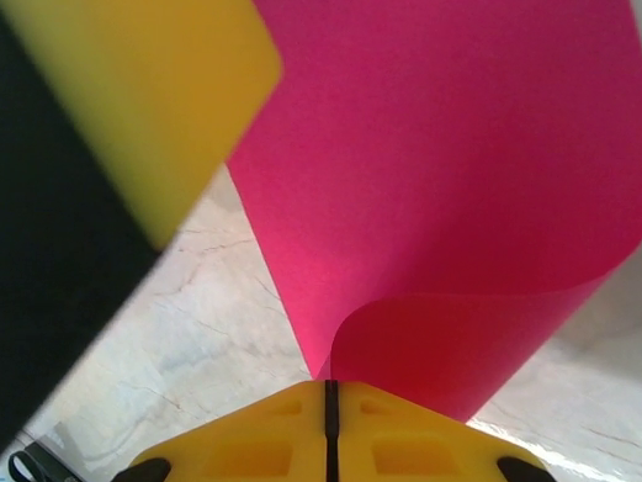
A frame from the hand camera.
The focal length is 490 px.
the point at x=97, y=101 vs the point at x=159, y=270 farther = point at x=159, y=270
depth to the point at x=611, y=89 (m) = 0.07
the point at x=552, y=241 z-depth (m) = 0.09
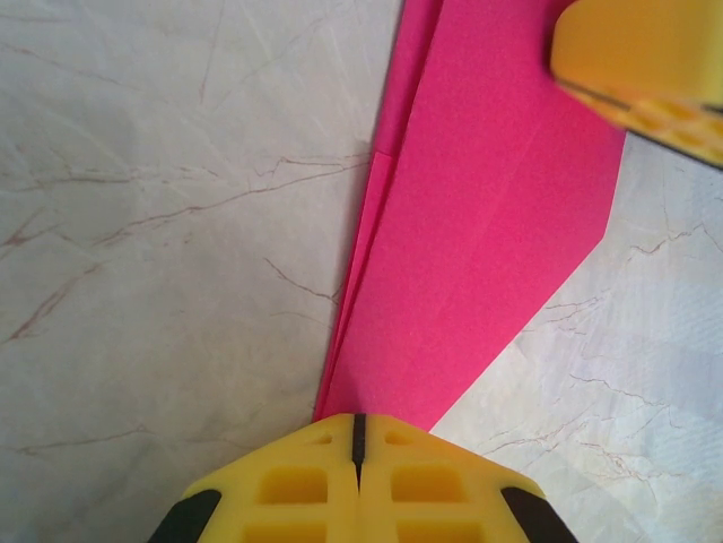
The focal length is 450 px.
the point at x=225, y=157 vs the point at x=609, y=276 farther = point at x=609, y=276
depth to the point at x=217, y=54 (m) = 0.07
the point at x=104, y=155 z-depth (m) = 0.06
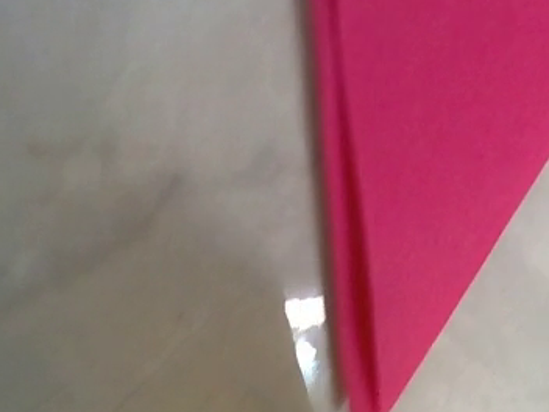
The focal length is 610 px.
depth to the point at x=332, y=2 (m) = 0.07
the point at x=122, y=294 z-depth (m) = 0.07
